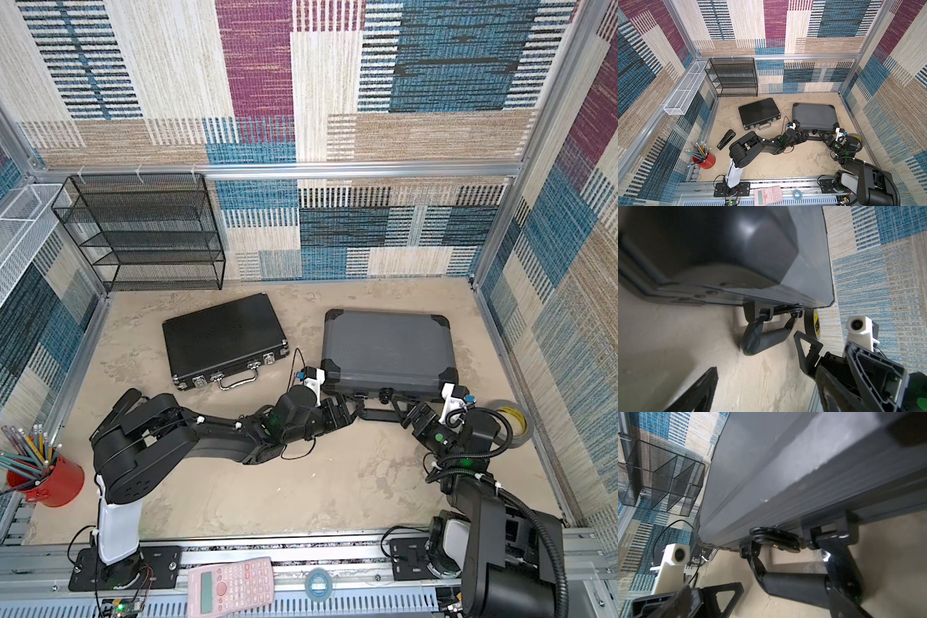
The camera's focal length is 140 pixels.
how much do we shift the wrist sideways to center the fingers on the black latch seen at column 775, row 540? 12 millimetres right
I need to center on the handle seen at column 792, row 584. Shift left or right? right
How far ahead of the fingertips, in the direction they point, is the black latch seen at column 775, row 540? 43 millimetres
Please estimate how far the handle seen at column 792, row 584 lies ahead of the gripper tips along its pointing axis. 31 millimetres
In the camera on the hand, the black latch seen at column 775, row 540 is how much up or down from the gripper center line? 8 millimetres up
